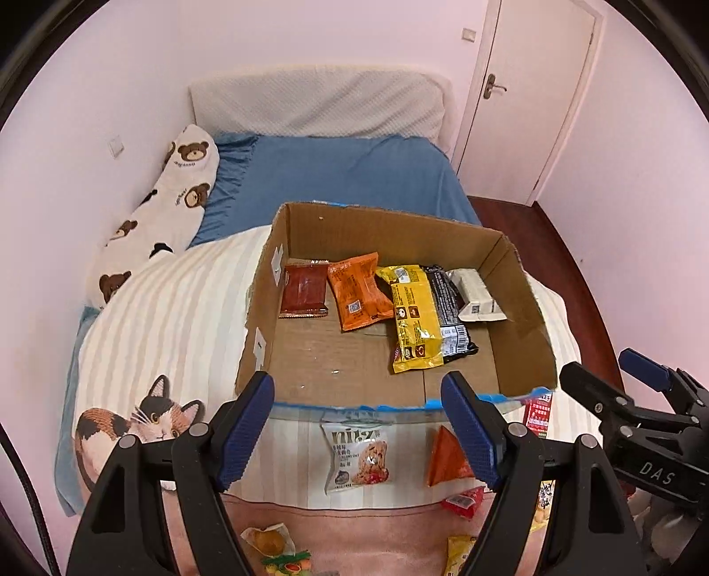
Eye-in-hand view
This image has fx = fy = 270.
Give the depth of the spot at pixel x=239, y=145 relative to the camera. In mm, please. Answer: 1278mm
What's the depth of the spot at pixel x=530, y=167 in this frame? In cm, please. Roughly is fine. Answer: 163cm
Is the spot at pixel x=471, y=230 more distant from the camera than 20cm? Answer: yes
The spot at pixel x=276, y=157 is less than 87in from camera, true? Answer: yes
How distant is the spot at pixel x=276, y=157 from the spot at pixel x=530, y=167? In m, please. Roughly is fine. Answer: 1.86m
